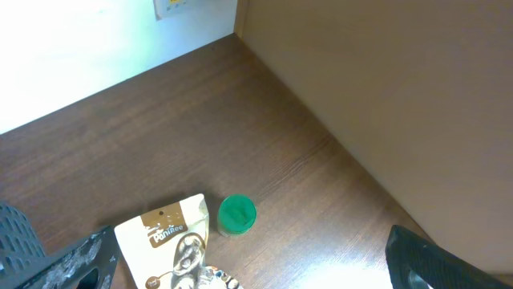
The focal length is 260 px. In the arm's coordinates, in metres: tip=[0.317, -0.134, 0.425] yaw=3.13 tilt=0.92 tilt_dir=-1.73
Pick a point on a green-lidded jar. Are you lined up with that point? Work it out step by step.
Green-lidded jar: pixel (237, 209)
Going straight down, the gripper lands at: (209, 268)
Gap right in the picture ≈ 0.038 m
Gap up in the picture ≈ 0.092 m
Picture right, in the arm's axes = (cos(yaw), sin(yaw)) = (cos(3.13), sin(3.13)) = (-1.000, 0.012)
Picture up, in the arm's axes = (-sin(yaw), cos(yaw)) = (-0.012, -1.000)
Move = gap right · picture right + gap up · picture up = 0.038 · (-1.000, 0.012) + 0.092 · (-0.012, -1.000) = (-0.039, -0.092) m
New position = tip + move = (0.317, -0.134) + (-0.039, -0.092) = (0.278, -0.226) m
Distance to move = √((-0.039)² + (-0.092)²) = 0.100 m
Lined up (within 0.02 m)? 0.100 ≥ 0.02, so no
